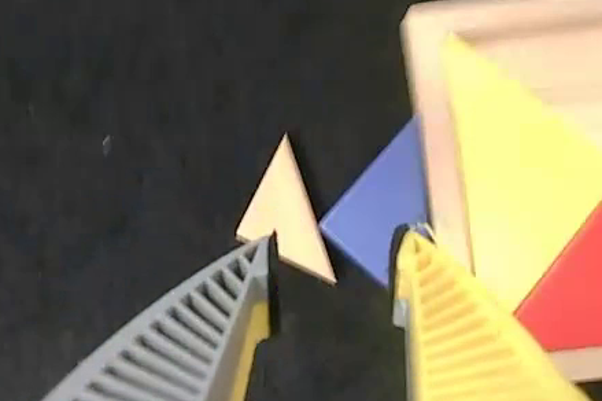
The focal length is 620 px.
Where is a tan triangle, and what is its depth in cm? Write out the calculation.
Pixel: (287, 213)
Endpoints: (236, 233), (311, 208)
Apparent size = sqrt((311 - 236)^2 + (233 - 208)^2) = 79 px
Actual size ≈ 2.6 cm
Distance = focal length * actual size / apparent size = 620 * 2.6 / 79 = 20.4 cm
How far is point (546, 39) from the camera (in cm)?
19.9
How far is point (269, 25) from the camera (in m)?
0.204
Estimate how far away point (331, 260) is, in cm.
20.2
